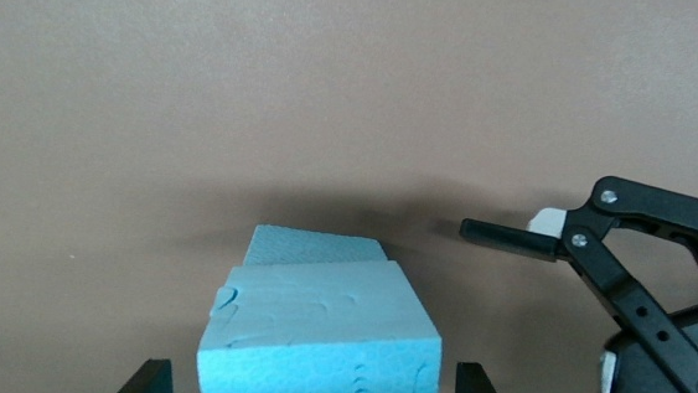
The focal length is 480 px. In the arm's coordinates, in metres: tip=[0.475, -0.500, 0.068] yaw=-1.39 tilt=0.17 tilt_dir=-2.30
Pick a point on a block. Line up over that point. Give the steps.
Block: at (319, 360)
Where the gripper would land: (308, 283)
Offset right in the image ≈ 0.000 m
Offset up in the image ≈ 0.037 m, ignoring height (the point only appears below the landing spot because of the viewpoint)
Image right, in the arm's axes = (cos(yaw), sin(yaw)) = (cos(-1.39), sin(-1.39)) = (0.180, -0.984)
Image up, in the arm's axes = (-sin(yaw), cos(yaw)) = (0.984, 0.180)
Move = offset right × image right + offset up × image up = 0.000 × (0.180, -0.984) + 0.037 × (0.984, 0.180) = (0.036, 0.007) m
New position = tip + move = (0.475, -0.500) + (0.036, 0.007) = (0.511, -0.493) m
Length of the move = √(0.036² + 0.007²) = 0.037 m
Lined up before moving (within 0.02 m)? 0.037 ≥ 0.02, so no
